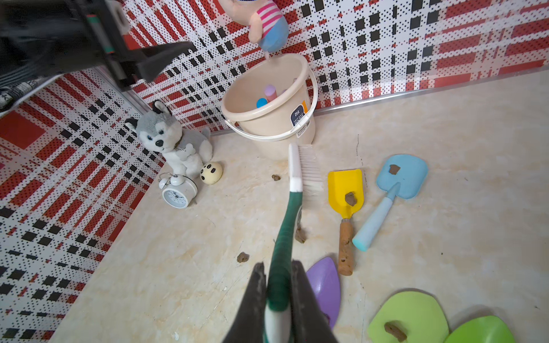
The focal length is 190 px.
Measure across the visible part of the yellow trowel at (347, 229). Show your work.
Actual span ≈ 19.1 cm
Edge pixels: (344, 170), (350, 275)
Apparent span = √((350 − 344)² + (275 − 170)²) = 105 px
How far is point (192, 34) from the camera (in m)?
0.535
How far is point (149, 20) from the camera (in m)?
0.524
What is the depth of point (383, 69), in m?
0.514
